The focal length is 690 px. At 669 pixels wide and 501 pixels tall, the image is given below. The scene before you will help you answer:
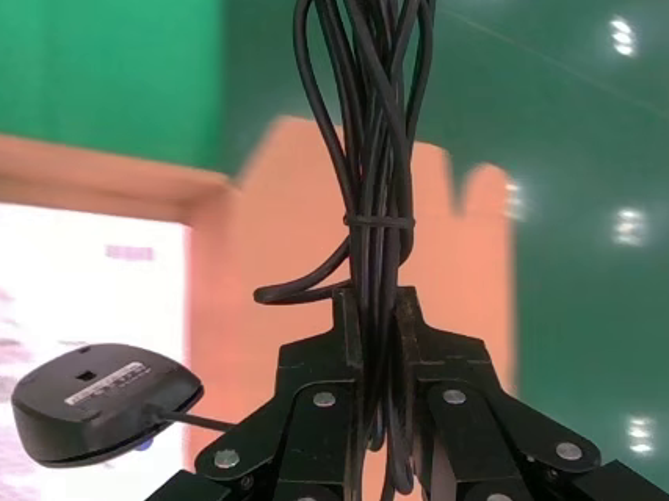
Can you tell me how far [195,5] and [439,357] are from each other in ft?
1.303

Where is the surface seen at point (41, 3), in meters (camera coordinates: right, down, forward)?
(-0.166, -0.139, 0.397)

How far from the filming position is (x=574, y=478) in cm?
9.4

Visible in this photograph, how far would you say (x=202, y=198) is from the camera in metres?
0.410

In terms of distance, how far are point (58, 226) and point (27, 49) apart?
0.331 ft

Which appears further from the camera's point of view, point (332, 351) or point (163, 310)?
point (163, 310)

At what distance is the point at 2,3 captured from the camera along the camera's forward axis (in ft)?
1.259

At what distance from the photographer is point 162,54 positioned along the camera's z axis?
1.447ft

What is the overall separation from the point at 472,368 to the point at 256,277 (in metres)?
0.280

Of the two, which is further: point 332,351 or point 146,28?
point 146,28

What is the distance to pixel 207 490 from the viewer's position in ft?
0.302

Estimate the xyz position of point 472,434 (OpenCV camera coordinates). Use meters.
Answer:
(0.021, 0.028, 0.102)

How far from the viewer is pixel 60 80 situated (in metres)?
0.396

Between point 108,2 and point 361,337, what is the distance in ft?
1.175

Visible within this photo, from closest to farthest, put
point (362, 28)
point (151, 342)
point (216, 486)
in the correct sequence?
point (216, 486) → point (362, 28) → point (151, 342)

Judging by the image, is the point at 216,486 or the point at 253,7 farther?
the point at 253,7

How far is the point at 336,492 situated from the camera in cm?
9.1

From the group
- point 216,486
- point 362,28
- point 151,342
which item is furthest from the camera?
point 151,342

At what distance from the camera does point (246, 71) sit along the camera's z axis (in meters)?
0.480

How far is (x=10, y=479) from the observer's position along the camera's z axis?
0.341 meters

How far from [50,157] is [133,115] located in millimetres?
84

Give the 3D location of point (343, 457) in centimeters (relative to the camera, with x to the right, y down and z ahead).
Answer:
(0.1, 3.0, 9.7)

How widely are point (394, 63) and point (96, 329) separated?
0.298 metres
